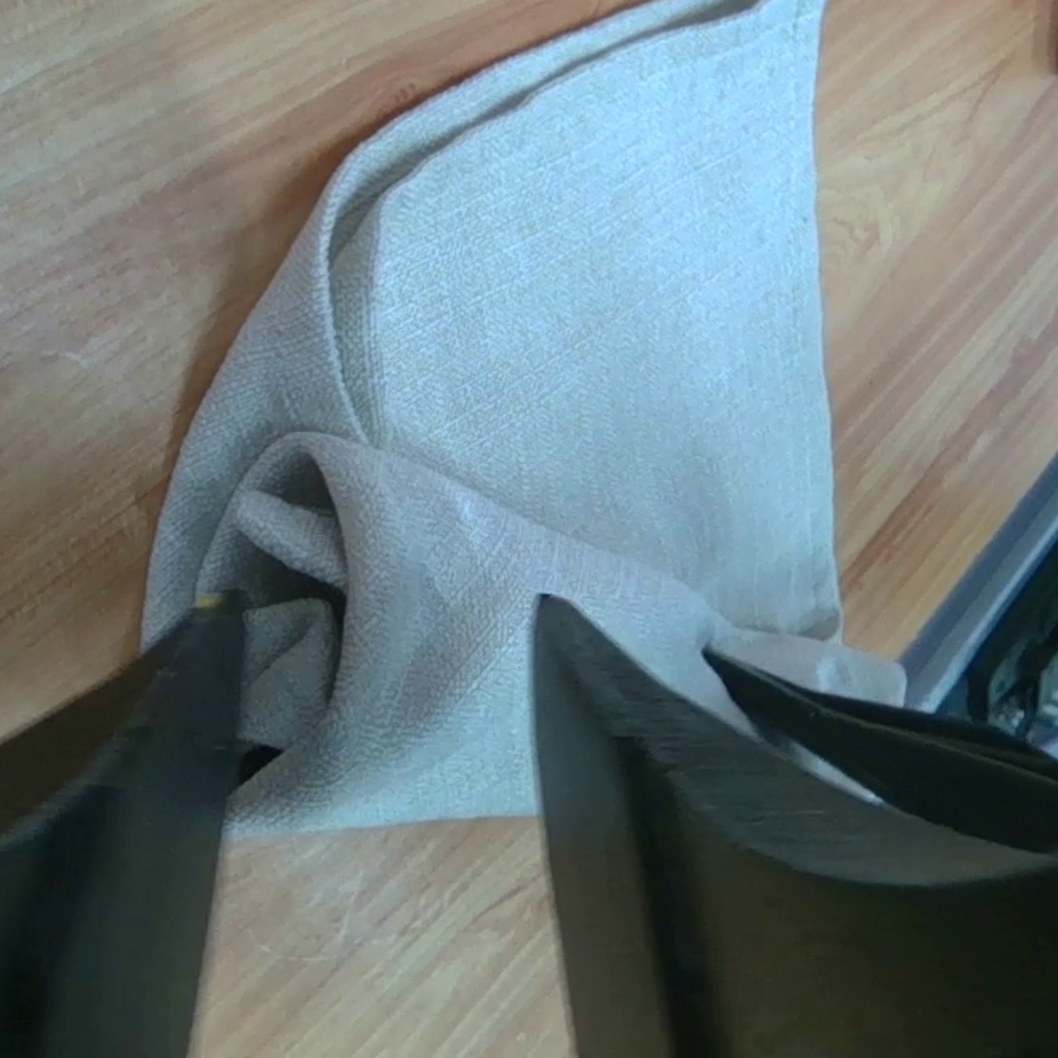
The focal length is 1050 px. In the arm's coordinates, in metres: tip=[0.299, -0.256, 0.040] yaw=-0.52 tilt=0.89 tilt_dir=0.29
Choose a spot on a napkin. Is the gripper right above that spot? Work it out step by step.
Napkin: at (581, 360)
Spot straight below the gripper: (295, 577)
Offset right in the image ~ 0.077 m
Offset up in the image ~ 0.026 m
Image right, in the arm's axes = (cos(yaw), sin(yaw)) = (cos(-0.52), sin(-0.52)) = (0.868, -0.497)
Image up, in the arm's axes = (-sin(yaw), cos(yaw)) = (0.497, 0.868)
Move = offset right * image right + offset up * image up = 0.077 * (0.868, -0.497) + 0.026 * (0.497, 0.868) = (0.080, -0.016) m
Target = tip + move = (0.299, -0.256) + (0.080, -0.016) = (0.379, -0.272) m
Length of the move = sqrt(0.080**2 + (-0.016)**2) = 0.082 m
Lined up (within 0.02 m)? 0.082 >= 0.02, so no
